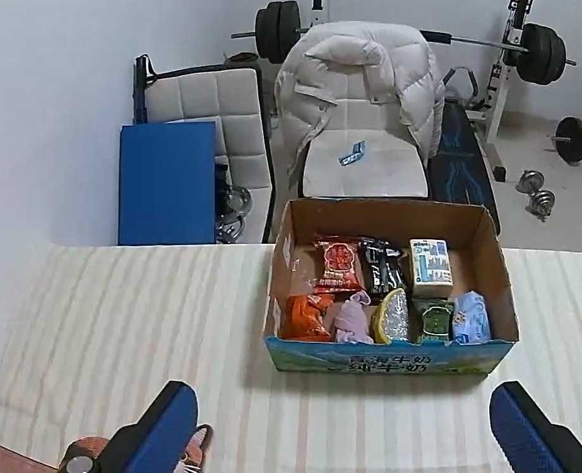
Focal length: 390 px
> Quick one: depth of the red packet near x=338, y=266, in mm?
605 millimetres from the camera.
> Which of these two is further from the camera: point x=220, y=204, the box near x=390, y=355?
Point x=220, y=204 is deeper.
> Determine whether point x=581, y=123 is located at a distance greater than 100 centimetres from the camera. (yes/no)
Yes.
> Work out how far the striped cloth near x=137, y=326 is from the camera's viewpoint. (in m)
I'd estimate 0.617 metres.
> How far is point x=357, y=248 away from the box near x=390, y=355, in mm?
That's roughly 235 millimetres.
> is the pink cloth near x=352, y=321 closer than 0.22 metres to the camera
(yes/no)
No.
